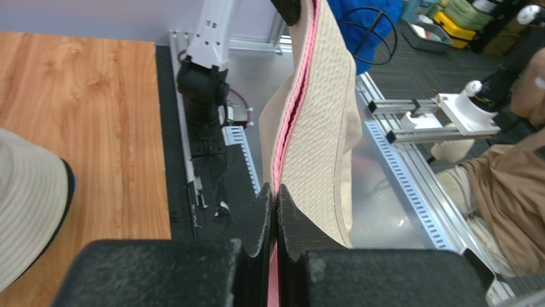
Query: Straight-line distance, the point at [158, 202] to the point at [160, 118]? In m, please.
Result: 0.196 m.
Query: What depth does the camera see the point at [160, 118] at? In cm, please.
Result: 57.7 cm.
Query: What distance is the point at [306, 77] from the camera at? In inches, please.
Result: 6.3 in.
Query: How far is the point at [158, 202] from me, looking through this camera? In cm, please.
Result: 46.9 cm.
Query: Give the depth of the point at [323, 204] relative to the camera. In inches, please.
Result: 6.9 in.
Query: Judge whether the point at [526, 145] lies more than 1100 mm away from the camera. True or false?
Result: False.
